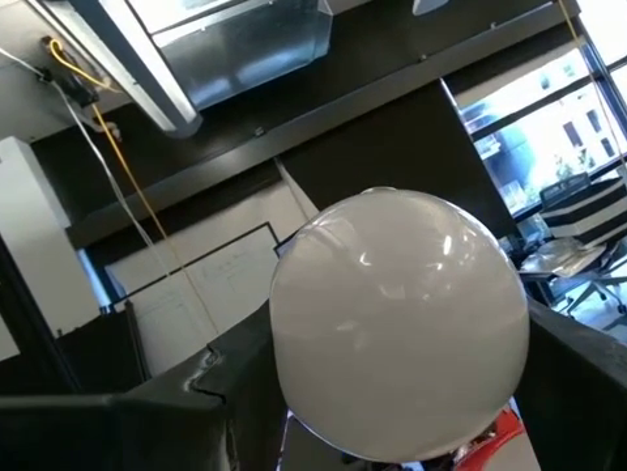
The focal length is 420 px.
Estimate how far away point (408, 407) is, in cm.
7.8
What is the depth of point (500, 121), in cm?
382.6
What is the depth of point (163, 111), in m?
1.994
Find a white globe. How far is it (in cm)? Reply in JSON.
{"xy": [400, 321], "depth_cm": 7.7}
